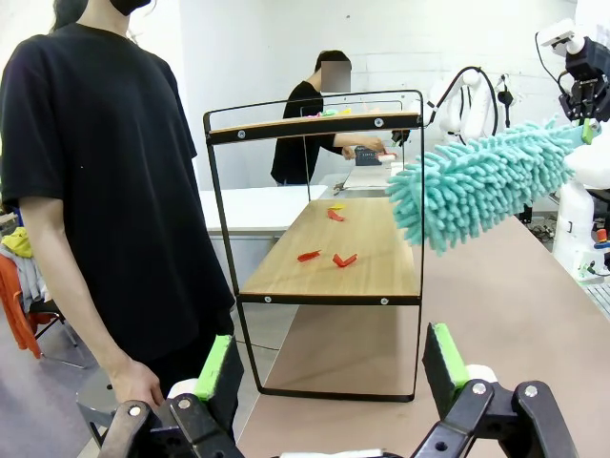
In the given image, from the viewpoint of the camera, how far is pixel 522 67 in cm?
275.8

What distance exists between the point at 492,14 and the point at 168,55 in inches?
122.05

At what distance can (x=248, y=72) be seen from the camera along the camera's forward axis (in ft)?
8.580

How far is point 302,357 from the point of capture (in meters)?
0.509

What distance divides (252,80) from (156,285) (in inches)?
104.29

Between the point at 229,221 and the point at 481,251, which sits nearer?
the point at 481,251

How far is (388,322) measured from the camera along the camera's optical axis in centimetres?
57.2

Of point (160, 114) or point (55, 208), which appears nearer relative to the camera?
point (55, 208)

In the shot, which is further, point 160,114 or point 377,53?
point 377,53

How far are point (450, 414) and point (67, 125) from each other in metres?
0.519

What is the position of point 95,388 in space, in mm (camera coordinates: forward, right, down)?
(905, -712, 468)

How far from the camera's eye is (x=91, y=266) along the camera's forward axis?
0.443 meters

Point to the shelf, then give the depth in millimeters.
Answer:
[287,277], 407 millimeters

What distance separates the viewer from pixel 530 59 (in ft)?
8.874

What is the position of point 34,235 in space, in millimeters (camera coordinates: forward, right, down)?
(363, -381, -15)

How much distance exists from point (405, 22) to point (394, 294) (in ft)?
11.355

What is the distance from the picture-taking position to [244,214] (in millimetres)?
1325

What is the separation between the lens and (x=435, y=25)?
109.73 inches
